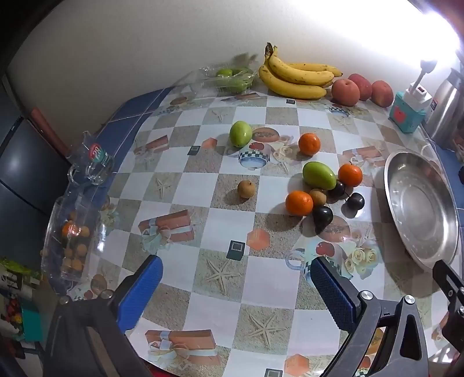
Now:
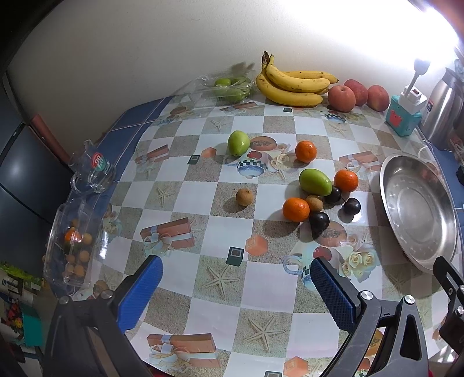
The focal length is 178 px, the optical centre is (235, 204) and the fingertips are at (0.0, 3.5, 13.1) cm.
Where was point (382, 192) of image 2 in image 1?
[386, 188]
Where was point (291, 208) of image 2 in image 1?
[294, 202]
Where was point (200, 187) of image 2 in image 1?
[200, 178]
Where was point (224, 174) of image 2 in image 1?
[225, 165]
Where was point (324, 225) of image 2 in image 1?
[327, 220]
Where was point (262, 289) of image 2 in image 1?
[263, 284]
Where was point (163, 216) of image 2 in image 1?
[162, 208]
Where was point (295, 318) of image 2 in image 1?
[297, 315]
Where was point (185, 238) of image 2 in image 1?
[185, 231]
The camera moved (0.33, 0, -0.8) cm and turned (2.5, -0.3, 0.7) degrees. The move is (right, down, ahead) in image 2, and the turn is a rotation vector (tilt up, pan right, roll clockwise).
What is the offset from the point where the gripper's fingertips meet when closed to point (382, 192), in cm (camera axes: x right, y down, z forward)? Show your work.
In image 1: (386, 188)
Lens distortion: too large to triangulate
Estimated depth ≈ 19.9 cm
Right of the camera ≈ 22.0 cm
Down from the camera ≈ -1.8 cm
Offset = (right, down, depth) − fingertips = (22.0, -1.8, 19.9) − (0.0, 3.5, 13.1) = (22.0, -5.3, 6.8) cm
Between the fingers? no
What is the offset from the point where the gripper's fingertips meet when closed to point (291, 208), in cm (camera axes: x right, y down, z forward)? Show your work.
In image 1: (294, 202)
Lens distortion: small
Corrected for the turn = (294, 202) rotated by (-2.5, 0.3, -0.7) degrees = (295, 209)
Parallax in x = 295 − 291 = 4 px, too small to triangulate
Estimated depth ≈ 21.8 cm
Right of the camera ≈ 7.2 cm
Down from the camera ≈ 0.6 cm
Offset = (right, down, depth) − fingertips = (7.2, 0.6, 21.8) − (0.0, 3.5, 13.1) = (7.2, -2.9, 8.7) cm
Between the fingers? no
